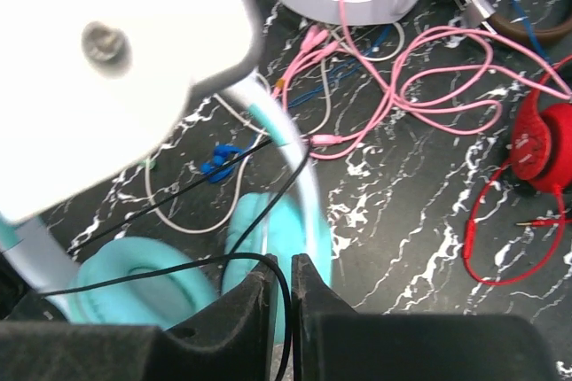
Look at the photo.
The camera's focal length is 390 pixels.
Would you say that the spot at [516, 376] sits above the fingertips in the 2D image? no
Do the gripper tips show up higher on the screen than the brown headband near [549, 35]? no
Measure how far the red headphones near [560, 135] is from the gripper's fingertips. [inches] 12.8
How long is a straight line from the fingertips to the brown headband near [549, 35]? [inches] 17.2
